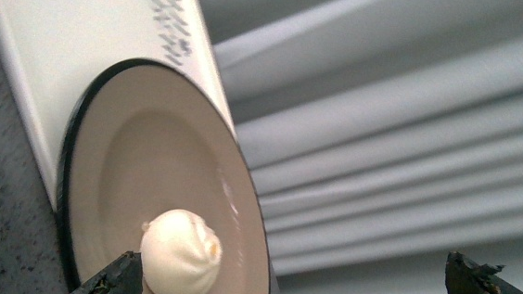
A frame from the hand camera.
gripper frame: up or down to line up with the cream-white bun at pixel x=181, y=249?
Down.

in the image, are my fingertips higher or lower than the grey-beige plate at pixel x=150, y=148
Lower.

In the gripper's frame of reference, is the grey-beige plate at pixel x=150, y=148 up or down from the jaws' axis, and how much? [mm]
Down 36 millimetres.

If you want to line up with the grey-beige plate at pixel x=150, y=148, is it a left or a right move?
Left.

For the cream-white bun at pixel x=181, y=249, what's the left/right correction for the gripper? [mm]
Left 52 millimetres.

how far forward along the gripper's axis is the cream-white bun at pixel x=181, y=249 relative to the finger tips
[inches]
~3.4 inches.

